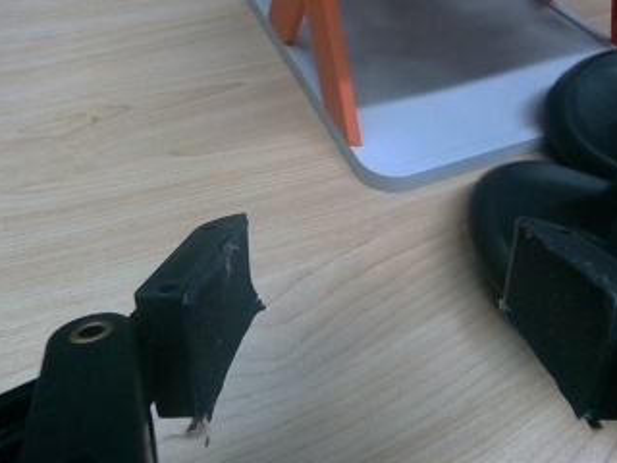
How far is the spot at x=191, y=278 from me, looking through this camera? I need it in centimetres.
7.6 centimetres
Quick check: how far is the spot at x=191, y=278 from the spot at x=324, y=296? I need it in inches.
4.7 inches
